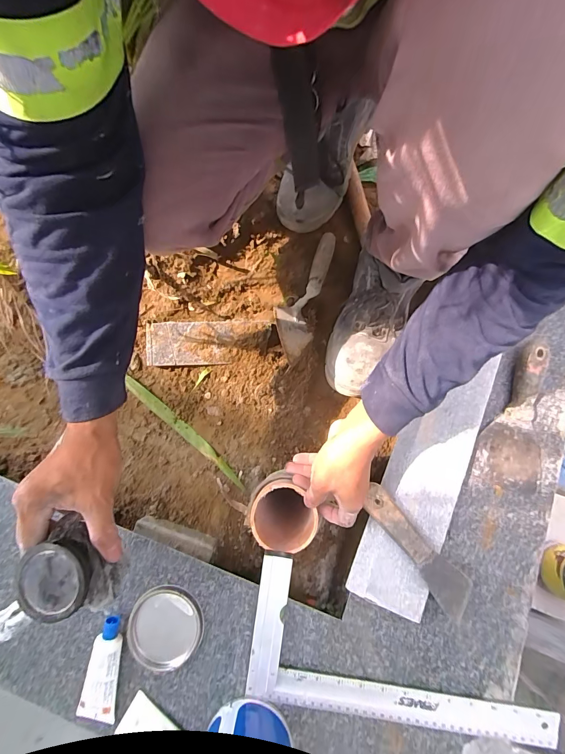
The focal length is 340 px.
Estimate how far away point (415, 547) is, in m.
0.399
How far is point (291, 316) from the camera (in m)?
0.530
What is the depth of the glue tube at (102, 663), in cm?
40.2
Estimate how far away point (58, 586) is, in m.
0.284
